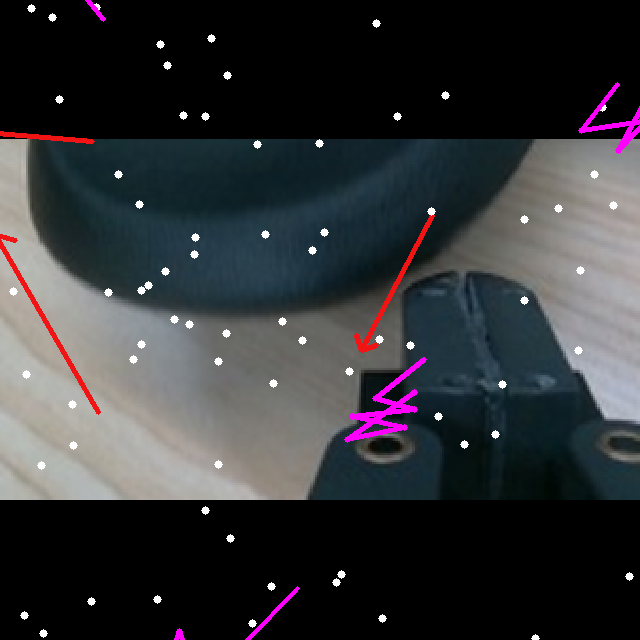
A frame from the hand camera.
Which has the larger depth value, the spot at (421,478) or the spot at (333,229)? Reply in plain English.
The spot at (333,229).
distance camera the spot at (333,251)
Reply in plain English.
Roughly 0.093 m from the viewpoint.
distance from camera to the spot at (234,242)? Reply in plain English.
The spot at (234,242) sits about 0.094 m away.
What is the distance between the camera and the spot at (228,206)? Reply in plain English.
Its depth is about 0.095 m.
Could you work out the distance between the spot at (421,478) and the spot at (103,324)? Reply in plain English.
It's about 0.102 m.
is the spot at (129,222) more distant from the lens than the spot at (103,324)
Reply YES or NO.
NO.
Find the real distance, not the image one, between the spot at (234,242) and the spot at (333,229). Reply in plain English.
It comes to 0.013 m.
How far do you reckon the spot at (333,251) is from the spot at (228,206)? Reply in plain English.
About 0.015 m, straight-line.
